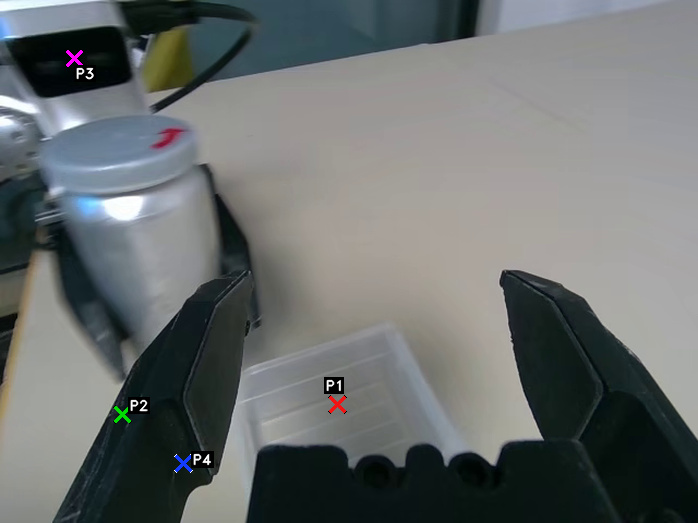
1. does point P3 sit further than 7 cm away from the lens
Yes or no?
yes
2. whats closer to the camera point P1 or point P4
point P4
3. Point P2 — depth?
7.1 cm
